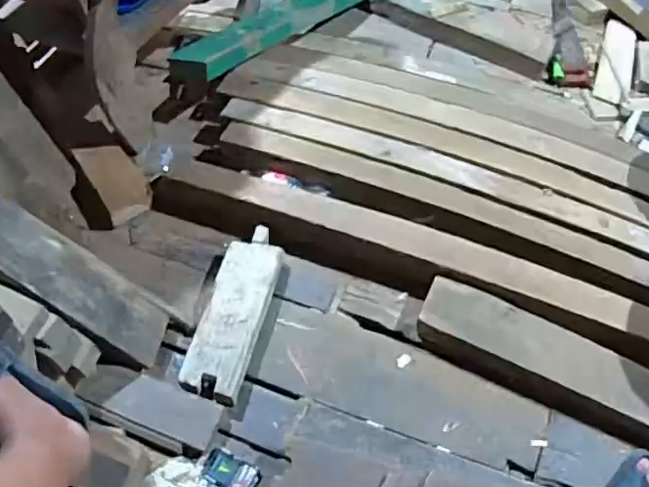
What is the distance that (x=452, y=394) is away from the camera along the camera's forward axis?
110.7 cm

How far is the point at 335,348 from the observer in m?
1.161

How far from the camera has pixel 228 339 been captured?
111.2 cm

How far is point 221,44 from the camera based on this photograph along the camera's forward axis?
4.491 ft

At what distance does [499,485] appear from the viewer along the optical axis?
3.305 feet

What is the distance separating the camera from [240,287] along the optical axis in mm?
1178

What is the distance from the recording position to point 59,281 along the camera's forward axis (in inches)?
37.43

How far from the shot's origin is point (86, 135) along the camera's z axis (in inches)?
54.33
